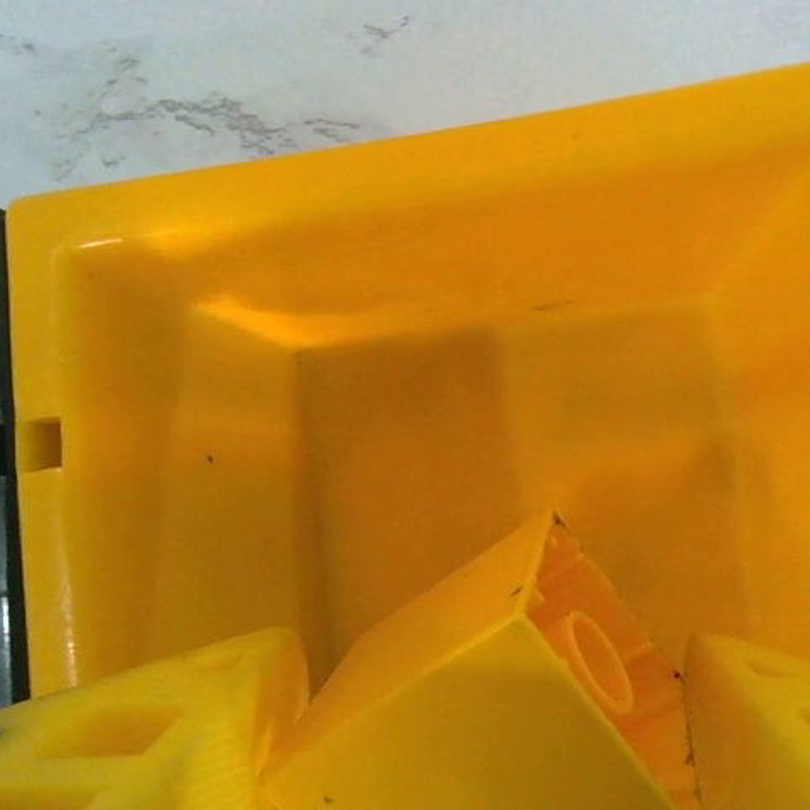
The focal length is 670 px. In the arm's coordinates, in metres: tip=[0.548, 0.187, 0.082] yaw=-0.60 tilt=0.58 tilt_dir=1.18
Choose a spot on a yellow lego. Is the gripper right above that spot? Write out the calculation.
Yellow lego: pixel (459, 709)
Spot straight below the gripper: (494, 666)
Gap right in the image ≈ -0.001 m
Gap up in the image ≈ 0.002 m
Image right, in the arm's axes = (cos(yaw), sin(yaw)) = (cos(-0.60), sin(-0.60)) = (0.825, -0.565)
Image up, in the arm's axes = (-sin(yaw), cos(yaw)) = (0.565, 0.825)
Move = gap right × image right + gap up × image up = -0.001 × (0.825, -0.565) + 0.002 × (0.565, 0.825) = (0.000, 0.002) m
New position = tip + move = (0.548, 0.187) + (0.000, 0.002) = (0.548, 0.189) m
Distance to move = √(0.000² + 0.002²) = 0.002 m
Lined up (within 0.02 m)? 0.002 < 0.02, so yes
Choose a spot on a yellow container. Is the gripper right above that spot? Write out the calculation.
Yellow container: pixel (172, 338)
Spot straight below the gripper: (494, 666)
Gap right in the image ≈ -0.055 m
Gap up in the image ≈ 0.050 m
Image right, in the arm's axes = (cos(yaw), sin(yaw)) = (cos(-0.60), sin(-0.60)) = (0.825, -0.565)
Image up, in the arm's axes = (-sin(yaw), cos(yaw)) = (0.565, 0.825)
Move = gap right × image right + gap up × image up = -0.055 × (0.825, -0.565) + 0.050 × (0.565, 0.825) = (-0.017, 0.072) m
New position = tip + move = (0.548, 0.187) + (-0.017, 0.072) = (0.531, 0.259) m
Distance to move = √((-0.017)² + 0.072²) = 0.074 m
Lined up (within 0.02 m)? 0.074 ≥ 0.02, so no
